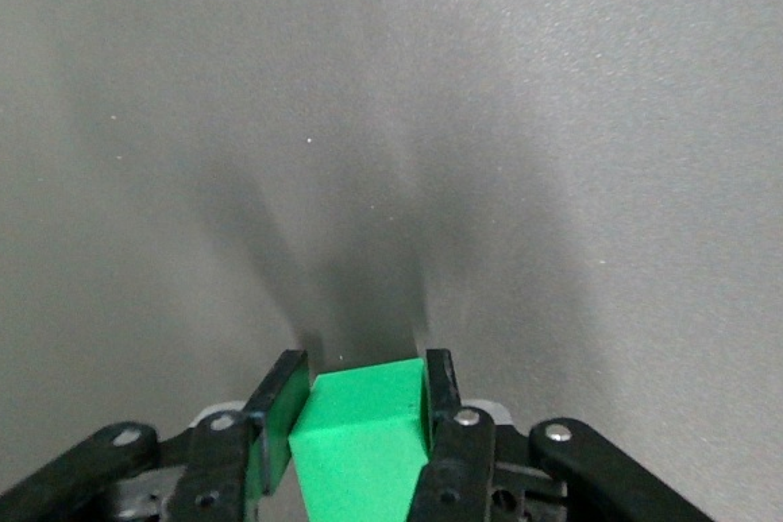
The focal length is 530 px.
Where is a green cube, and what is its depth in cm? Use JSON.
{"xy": [357, 440], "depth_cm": 13.2}
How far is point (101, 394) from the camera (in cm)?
19.1
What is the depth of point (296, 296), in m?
0.175
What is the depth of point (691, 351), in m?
0.157
